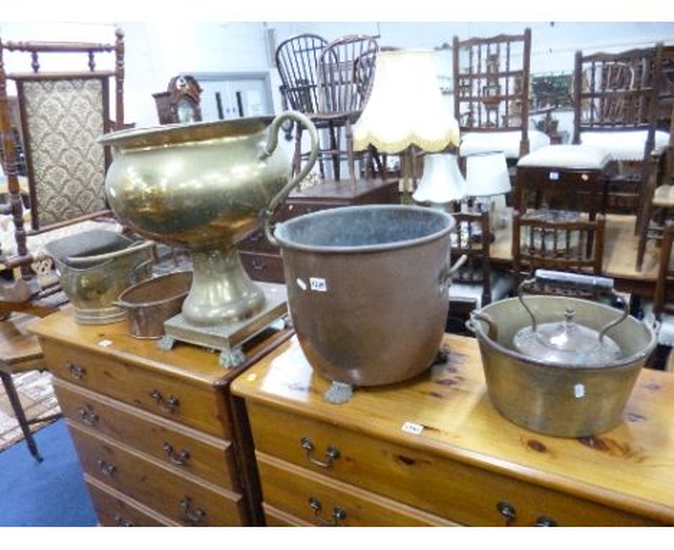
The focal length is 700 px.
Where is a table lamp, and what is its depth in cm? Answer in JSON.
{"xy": [405, 108], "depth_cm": 207.7}
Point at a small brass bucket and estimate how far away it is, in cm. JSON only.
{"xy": [100, 271], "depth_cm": 167.8}
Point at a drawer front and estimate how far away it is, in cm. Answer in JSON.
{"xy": [422, 477], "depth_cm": 123.5}
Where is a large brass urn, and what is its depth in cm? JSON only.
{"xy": [203, 200], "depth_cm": 134.7}
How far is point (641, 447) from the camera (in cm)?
113.0
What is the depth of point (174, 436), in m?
1.58
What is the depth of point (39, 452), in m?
2.56
